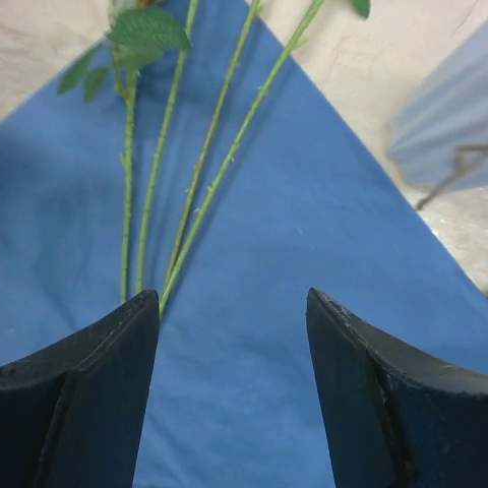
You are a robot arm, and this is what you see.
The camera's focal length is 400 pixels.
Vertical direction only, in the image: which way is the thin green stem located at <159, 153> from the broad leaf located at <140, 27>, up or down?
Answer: down
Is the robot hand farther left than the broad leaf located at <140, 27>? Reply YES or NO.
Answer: NO
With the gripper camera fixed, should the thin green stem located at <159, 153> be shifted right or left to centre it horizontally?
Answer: right
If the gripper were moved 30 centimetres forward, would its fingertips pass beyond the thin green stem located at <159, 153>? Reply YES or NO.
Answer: YES
